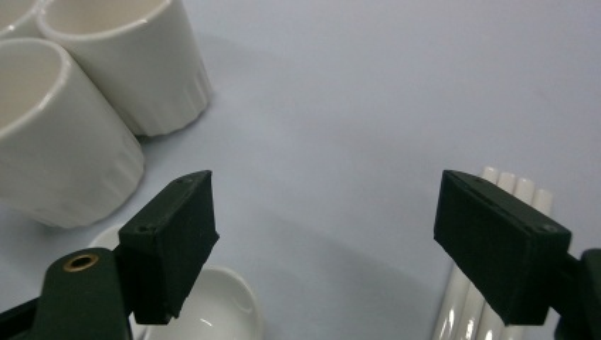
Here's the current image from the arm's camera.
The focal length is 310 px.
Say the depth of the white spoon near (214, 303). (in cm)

~11.7 centimetres

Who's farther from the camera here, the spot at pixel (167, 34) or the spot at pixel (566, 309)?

the spot at pixel (167, 34)

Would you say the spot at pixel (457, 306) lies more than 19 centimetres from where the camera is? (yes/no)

no

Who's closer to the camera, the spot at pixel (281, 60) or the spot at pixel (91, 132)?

the spot at pixel (91, 132)

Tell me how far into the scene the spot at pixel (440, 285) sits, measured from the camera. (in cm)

~13.3 centimetres

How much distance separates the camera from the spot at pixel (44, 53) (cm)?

~13.0 centimetres

